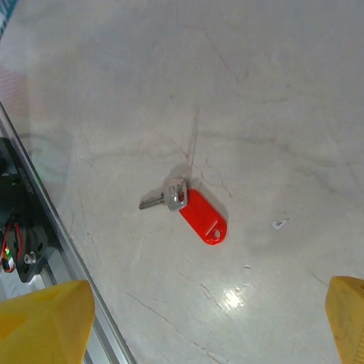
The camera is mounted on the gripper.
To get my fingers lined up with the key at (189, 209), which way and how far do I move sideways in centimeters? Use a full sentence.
The lateral shift required before the jaws line up with the key at (189, 209) is 1.3 cm to the left.
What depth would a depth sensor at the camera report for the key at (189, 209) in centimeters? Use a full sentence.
From the lens, the key at (189, 209) is about 22.1 cm away.
